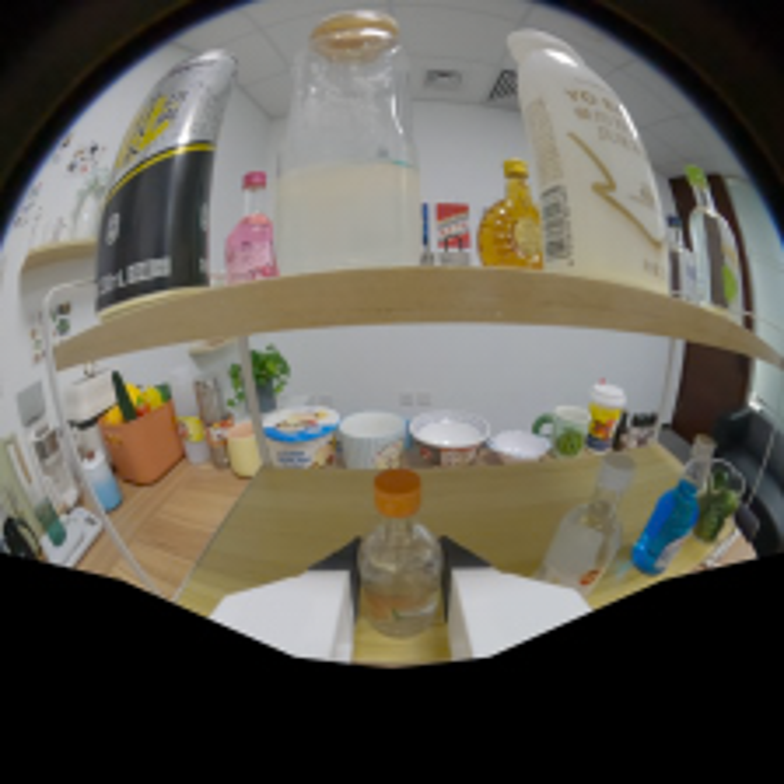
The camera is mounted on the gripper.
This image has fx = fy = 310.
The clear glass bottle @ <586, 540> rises 10.0 centimeters from the shelf.
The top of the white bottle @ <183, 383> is 5.0 centimeters above the shelf.
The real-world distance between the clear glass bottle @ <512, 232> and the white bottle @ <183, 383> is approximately 62.1 centimeters.
